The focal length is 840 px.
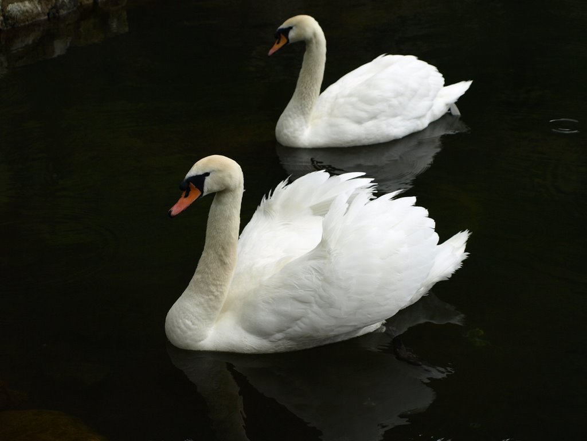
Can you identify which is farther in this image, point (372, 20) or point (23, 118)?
point (372, 20)

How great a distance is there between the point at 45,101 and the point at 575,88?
6606 millimetres

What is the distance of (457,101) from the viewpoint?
10539 mm

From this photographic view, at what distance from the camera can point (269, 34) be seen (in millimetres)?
13125

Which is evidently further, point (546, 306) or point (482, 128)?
point (482, 128)

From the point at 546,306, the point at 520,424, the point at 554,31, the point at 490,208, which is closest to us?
the point at 520,424

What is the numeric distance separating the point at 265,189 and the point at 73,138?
8.70 ft

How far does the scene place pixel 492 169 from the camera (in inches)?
333

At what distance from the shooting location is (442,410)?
17.0 feet

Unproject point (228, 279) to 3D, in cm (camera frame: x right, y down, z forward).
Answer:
(-45, 41, 582)

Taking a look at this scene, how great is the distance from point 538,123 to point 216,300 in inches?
204

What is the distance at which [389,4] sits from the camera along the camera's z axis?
14.3 meters

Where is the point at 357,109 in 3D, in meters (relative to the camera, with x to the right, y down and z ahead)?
(0.70, -1.21, 9.20)

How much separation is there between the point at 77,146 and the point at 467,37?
6092 millimetres

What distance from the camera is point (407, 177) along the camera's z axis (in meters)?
8.42

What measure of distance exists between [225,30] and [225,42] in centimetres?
64

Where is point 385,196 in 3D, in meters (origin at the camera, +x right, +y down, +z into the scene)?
(0.65, -0.17, 5.93)

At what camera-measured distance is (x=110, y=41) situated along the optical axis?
12953 mm

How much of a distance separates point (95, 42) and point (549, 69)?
6.69 m

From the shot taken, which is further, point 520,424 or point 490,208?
point 490,208

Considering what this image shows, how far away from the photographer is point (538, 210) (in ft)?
24.7

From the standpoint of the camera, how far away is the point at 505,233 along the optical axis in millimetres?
7164

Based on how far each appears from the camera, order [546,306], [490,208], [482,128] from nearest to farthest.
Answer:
[546,306]
[490,208]
[482,128]
